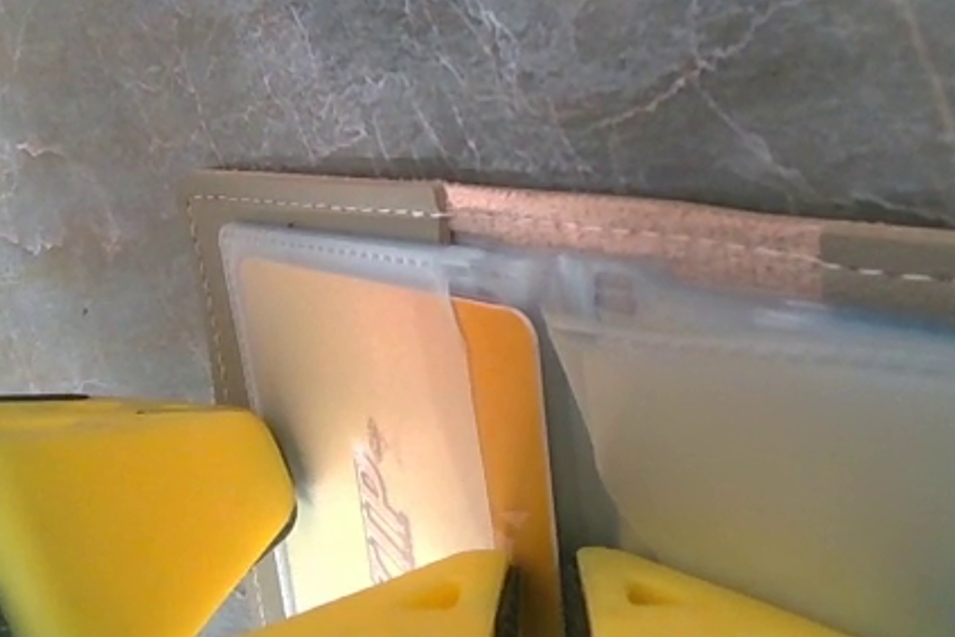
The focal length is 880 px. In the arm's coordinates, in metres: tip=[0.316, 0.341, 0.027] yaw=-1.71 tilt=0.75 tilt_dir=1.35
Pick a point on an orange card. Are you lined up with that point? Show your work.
Orange card: pixel (505, 444)
Going straight down, the gripper lands at: (544, 587)
Error right in the picture ≈ -0.005 m
Error up in the picture ≈ 0.014 m
Picture right, in the arm's axes = (cos(yaw), sin(yaw)) = (cos(-1.71), sin(-1.71)) = (-0.139, -0.990)
Picture up, in the arm's axes = (-sin(yaw), cos(yaw)) = (0.990, -0.139)
Move = error right * picture right + error up * picture up = -0.005 * (-0.139, -0.990) + 0.014 * (0.990, -0.139) = (0.015, 0.003) m
Target = tip + move = (0.316, 0.341) + (0.015, 0.003) = (0.331, 0.344) m
Distance to move = sqrt(0.015^2 + 0.003^2) = 0.015 m
Lined up (within 0.02 m)? 0.015 < 0.02, so yes
